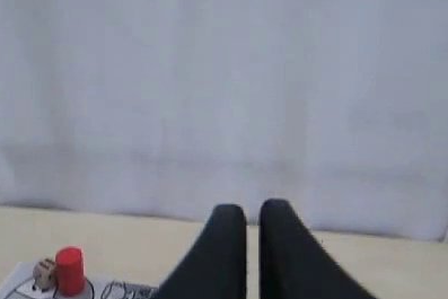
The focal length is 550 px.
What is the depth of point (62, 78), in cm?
81.8
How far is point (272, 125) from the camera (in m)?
0.833
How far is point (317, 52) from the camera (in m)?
0.777
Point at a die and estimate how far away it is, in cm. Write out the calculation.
Position in the image: (44, 271)
Edge pixels: (44, 258), (44, 290)
Size in pixels = 290 − 258 = 32 px
Physical size ≈ 4.3 cm
Distance = focal length × physical size / size in pixels = 550 × 4.3 / 32 = 73.9 cm
